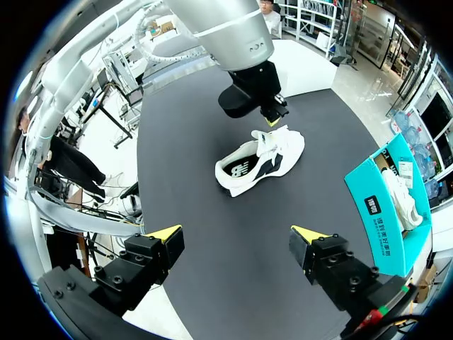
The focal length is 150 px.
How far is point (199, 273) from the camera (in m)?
0.355
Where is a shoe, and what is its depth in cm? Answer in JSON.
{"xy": [267, 156], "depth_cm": 35.8}
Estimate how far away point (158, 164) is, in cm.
50.3
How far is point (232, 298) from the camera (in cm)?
31.6
